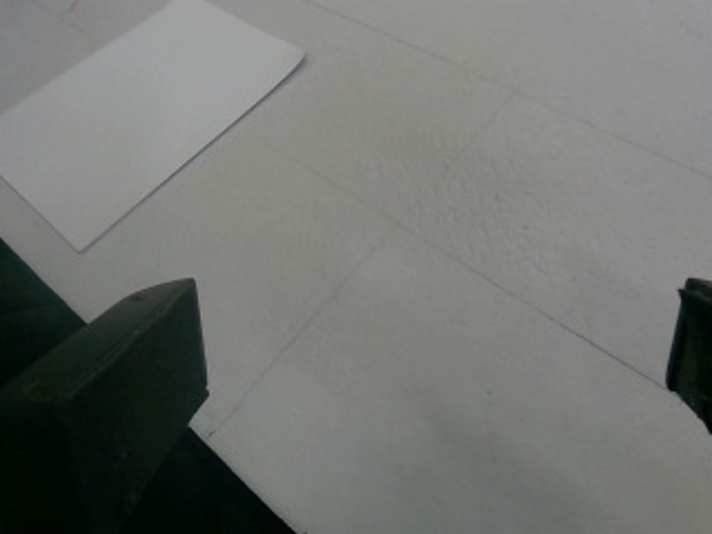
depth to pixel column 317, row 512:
155 mm.
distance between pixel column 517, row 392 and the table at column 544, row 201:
81 mm.
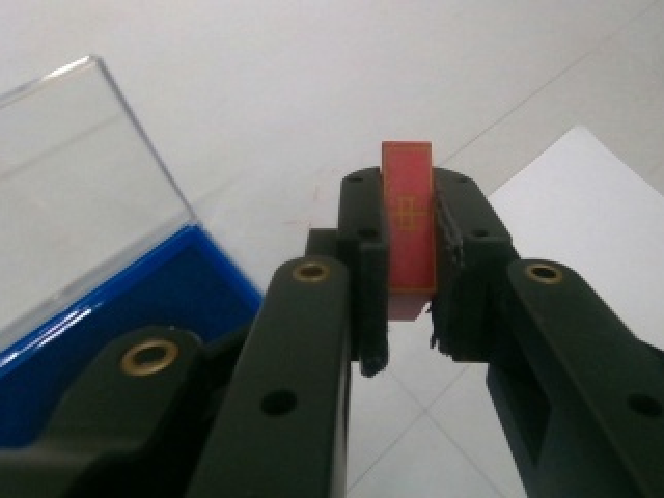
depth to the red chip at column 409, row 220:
104 mm.
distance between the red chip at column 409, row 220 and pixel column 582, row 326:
48 mm.
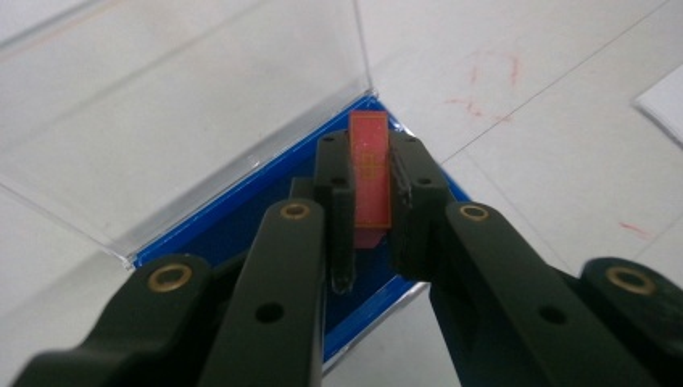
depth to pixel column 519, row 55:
202 mm.
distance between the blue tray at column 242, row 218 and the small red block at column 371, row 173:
74 mm.
